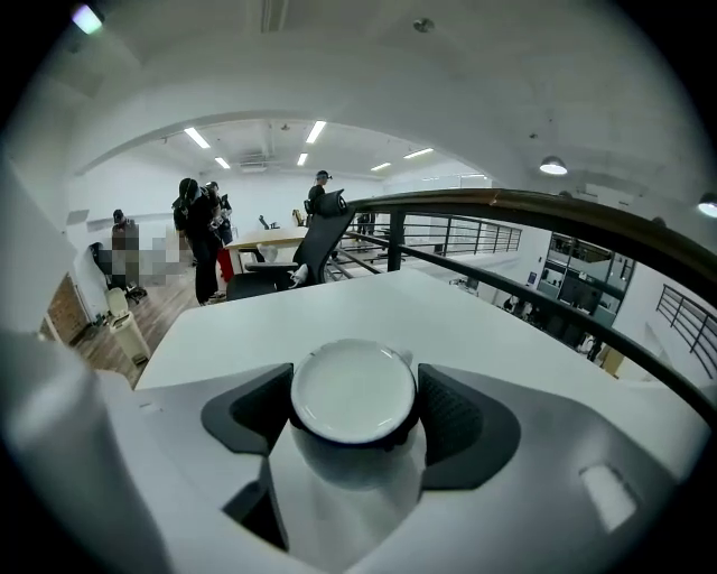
Let me know the depth of pixel x=447, y=321. I need it in mm. Just the number.
=> 259
does the camera sit more than 100mm from pixel x=428, y=330
=> Yes
How far back from the lens is pixel x=248, y=357? I need it in mm. Just the number.
=> 188
So how far away from us is pixel x=335, y=360 in this picture? I need it in mm. Just the number.
=> 93
I want to know how far pixel x=389, y=379 is from the camera. I need it in mm. Just the number.
=> 86
Estimate the extra distance from the camera to pixel x=333, y=293 compared with pixel x=249, y=316. I need it in mm. Just the number.
=> 84
How far is it from pixel x=248, y=357 over to pixel x=333, y=293? I need it in mm. Just the number.
=> 201
how far is it pixel x=447, y=321 to pixel x=335, y=360
I need it in mm. Just the number.
=> 233
